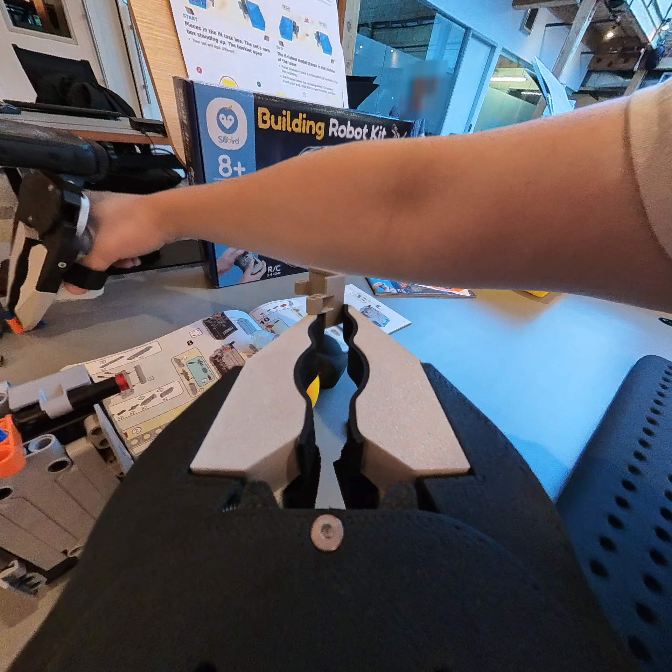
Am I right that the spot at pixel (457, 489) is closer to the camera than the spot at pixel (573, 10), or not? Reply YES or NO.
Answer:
YES.
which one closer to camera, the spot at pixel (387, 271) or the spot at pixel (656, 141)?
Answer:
The spot at pixel (656, 141).
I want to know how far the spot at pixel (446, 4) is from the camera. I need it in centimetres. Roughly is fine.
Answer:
427 cm.
